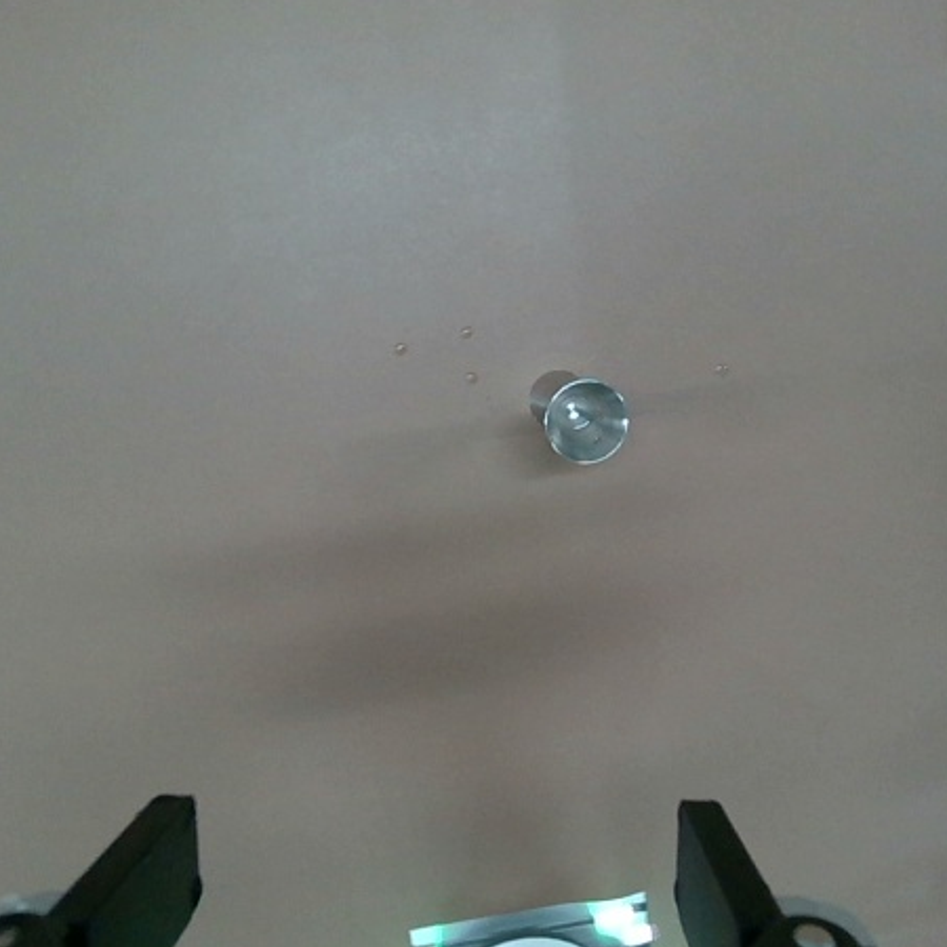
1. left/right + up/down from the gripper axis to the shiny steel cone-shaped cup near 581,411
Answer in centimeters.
right: 7.1 and up: 9.0
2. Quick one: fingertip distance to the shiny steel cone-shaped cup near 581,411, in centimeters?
42.5
